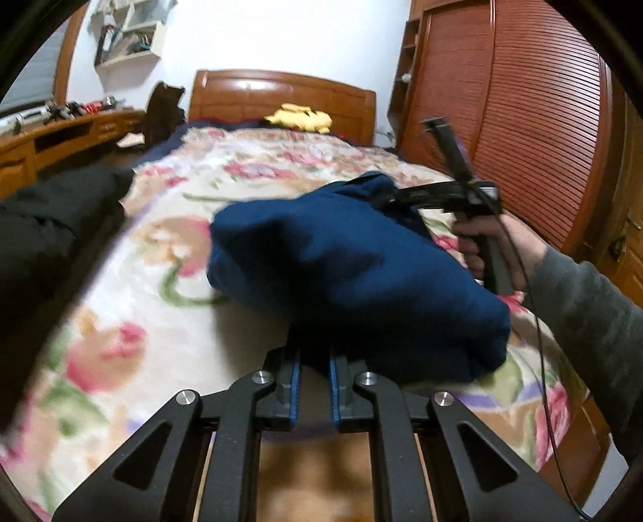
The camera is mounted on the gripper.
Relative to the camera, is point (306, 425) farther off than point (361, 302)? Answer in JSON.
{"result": true}
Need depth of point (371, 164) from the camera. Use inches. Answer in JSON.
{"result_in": 41.6}
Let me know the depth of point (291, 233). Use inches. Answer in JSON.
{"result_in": 3.6}
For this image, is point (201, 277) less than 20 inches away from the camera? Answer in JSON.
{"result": true}
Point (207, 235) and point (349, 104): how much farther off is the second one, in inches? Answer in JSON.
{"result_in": 49.5}
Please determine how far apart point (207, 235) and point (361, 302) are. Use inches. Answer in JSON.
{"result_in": 11.4}
